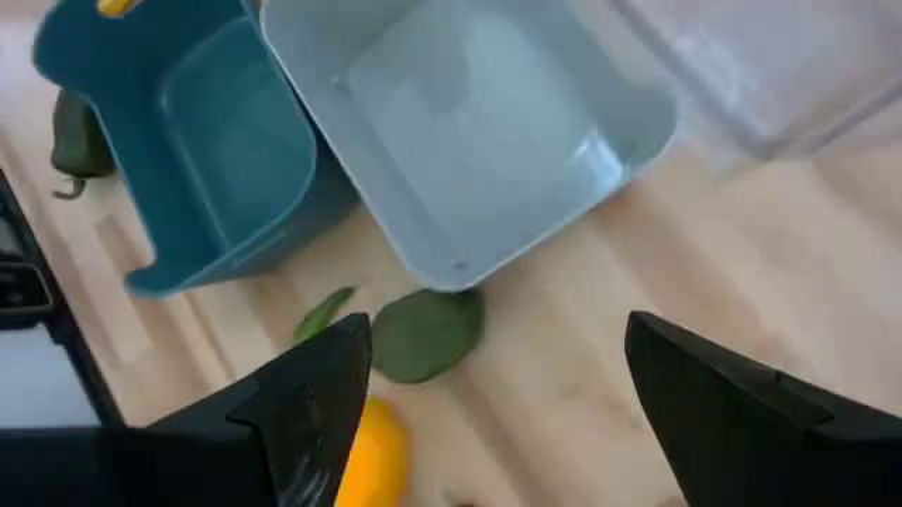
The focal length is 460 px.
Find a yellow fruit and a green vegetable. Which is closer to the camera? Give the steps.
Yellow fruit: at (374, 480), depth ≈ 24.8 cm
Green vegetable: at (327, 307), depth ≈ 30.1 cm
Depths: 24.8 < 30.1
Answer: yellow fruit
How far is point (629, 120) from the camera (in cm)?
25.9
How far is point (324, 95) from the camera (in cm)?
26.5
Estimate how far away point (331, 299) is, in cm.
30.2
